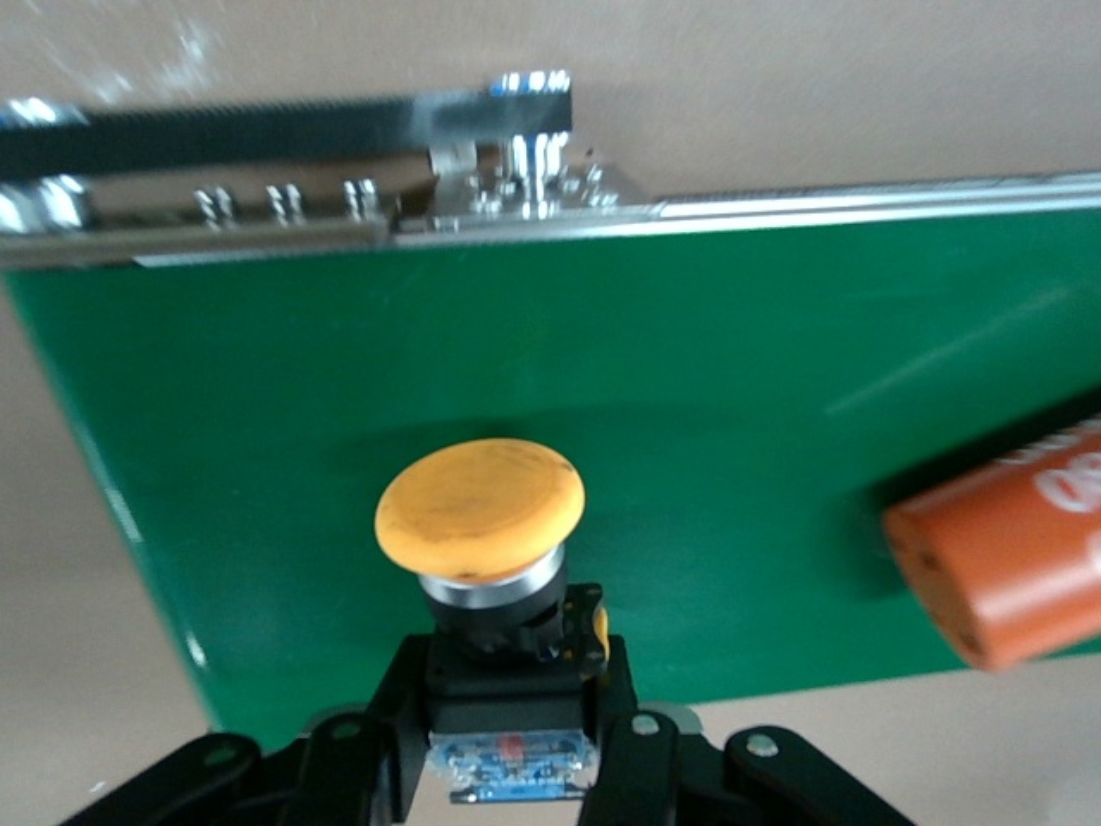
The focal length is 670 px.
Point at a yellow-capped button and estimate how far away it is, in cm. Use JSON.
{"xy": [487, 506], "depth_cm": 12.5}
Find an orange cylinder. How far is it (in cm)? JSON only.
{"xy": [995, 549], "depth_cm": 15.6}
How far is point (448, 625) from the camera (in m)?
0.133
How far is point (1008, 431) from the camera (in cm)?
16.9
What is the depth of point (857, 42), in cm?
18.7
